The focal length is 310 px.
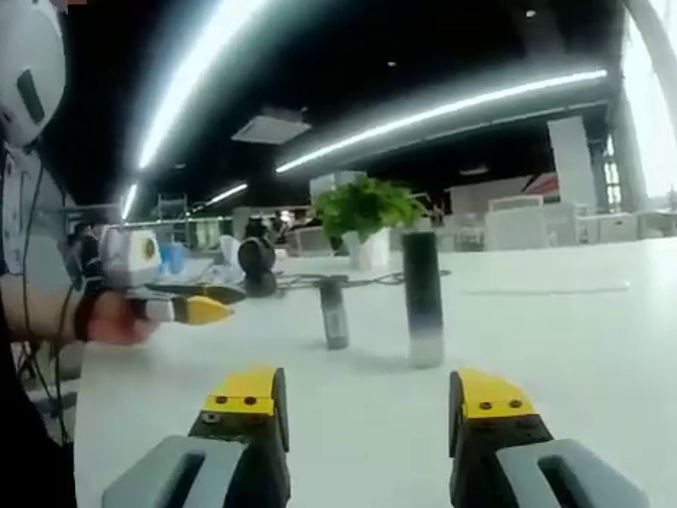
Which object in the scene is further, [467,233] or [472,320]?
[467,233]

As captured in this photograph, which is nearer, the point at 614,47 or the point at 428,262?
the point at 428,262

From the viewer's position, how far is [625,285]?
1.013 ft

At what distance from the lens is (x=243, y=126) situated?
12.343ft

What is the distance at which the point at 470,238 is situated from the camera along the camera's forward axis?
12.512ft

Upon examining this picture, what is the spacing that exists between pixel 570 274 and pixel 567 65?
383.5 cm

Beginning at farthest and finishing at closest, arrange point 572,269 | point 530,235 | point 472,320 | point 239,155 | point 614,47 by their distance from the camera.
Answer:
point 239,155
point 614,47
point 530,235
point 572,269
point 472,320

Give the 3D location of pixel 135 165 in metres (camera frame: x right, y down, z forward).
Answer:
(-3.567, -1.396, 4.287)

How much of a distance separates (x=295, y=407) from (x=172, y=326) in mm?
353

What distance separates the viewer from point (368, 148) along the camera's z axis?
487.6 cm

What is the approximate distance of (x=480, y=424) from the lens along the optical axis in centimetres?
6.7

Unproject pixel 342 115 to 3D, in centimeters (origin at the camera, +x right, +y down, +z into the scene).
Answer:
(1.4, -192.7, 397.4)

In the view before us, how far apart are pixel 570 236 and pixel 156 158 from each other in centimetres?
543.1

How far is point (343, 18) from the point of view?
2.061m

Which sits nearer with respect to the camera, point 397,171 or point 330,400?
point 330,400

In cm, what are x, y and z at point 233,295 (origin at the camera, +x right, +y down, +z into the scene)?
(-12.0, 4.9, 33.4)

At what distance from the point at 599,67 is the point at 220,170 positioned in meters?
6.360

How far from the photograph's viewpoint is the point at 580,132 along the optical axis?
3648mm

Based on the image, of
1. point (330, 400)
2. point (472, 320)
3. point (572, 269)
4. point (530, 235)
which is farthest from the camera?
point (530, 235)

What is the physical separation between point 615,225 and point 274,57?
3617 millimetres

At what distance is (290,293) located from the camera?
711 millimetres

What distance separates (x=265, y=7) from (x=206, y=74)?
111.3 cm

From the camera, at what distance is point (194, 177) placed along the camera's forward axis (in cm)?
528.9
